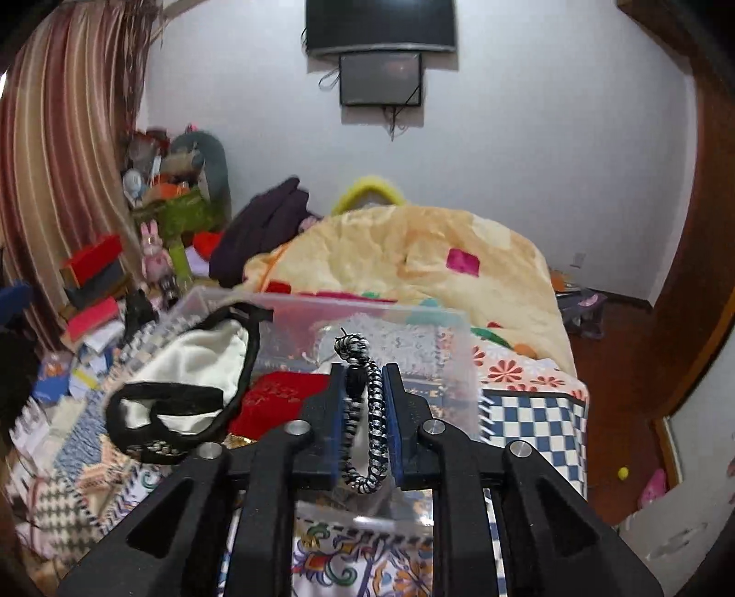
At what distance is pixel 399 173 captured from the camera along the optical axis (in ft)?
4.47

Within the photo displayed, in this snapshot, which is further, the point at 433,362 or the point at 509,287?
the point at 509,287

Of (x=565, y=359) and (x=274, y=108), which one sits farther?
(x=274, y=108)

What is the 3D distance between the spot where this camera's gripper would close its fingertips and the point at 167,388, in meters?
0.12

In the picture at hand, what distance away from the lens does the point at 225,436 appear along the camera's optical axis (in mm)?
131

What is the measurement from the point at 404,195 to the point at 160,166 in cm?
150.5

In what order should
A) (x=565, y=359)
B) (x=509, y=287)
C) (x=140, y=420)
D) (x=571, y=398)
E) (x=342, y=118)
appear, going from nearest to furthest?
(x=140, y=420)
(x=571, y=398)
(x=565, y=359)
(x=509, y=287)
(x=342, y=118)

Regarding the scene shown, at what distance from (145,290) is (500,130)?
1765 mm

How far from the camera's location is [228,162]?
1480mm

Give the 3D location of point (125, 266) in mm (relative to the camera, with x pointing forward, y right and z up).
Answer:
(888, -984, 162)

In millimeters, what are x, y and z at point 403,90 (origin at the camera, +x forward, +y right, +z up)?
(1035, 206, 998)

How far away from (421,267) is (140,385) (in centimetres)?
58.7

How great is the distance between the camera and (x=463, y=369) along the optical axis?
0.583 feet

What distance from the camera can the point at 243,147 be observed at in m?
1.41

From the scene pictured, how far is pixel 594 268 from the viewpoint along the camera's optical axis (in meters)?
1.35

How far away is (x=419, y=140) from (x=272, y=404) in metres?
1.44

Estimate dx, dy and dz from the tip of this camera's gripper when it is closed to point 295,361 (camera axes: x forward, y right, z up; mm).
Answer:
(142, -64, -19)

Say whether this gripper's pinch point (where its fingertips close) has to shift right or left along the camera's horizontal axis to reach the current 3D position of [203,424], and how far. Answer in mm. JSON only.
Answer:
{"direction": "left", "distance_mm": 91}

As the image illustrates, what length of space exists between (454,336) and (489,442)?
9.4cm

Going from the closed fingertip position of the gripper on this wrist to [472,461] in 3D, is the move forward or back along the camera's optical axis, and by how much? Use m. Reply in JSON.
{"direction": "back", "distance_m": 0.068}

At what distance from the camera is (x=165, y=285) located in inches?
33.88

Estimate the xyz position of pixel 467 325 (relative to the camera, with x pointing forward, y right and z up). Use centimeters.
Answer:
(19.7, 7.9, -1.5)

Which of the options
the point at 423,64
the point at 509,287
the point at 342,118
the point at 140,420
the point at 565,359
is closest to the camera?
the point at 140,420

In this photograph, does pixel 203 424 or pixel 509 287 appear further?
pixel 509 287

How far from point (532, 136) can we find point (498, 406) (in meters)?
1.47

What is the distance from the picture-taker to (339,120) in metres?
1.25

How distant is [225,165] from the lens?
4.682 feet
